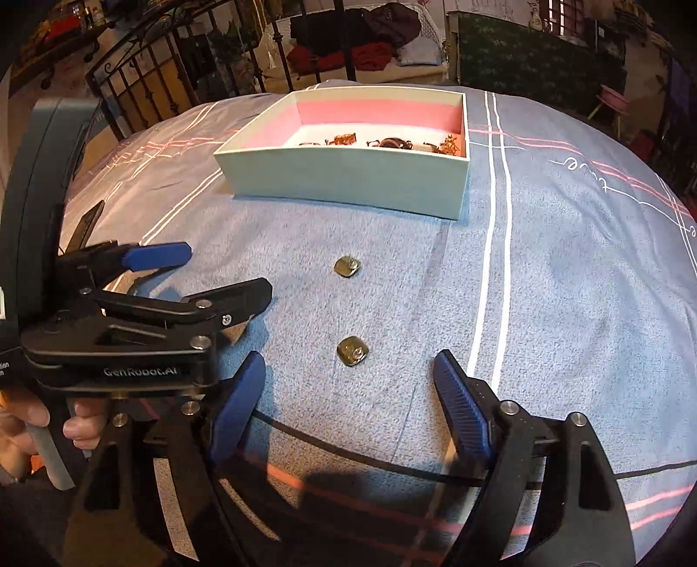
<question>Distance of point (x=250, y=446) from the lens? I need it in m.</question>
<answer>About 0.101 metres.</answer>
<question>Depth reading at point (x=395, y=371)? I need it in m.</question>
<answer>About 0.119 metres.</answer>
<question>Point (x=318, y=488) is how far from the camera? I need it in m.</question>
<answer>About 0.087 metres.</answer>
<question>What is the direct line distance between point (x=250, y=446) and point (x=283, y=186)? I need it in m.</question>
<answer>About 0.183 metres.</answer>
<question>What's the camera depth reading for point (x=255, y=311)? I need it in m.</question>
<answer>About 0.136 metres.</answer>
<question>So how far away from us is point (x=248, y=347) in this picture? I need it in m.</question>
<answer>About 0.136 metres.</answer>
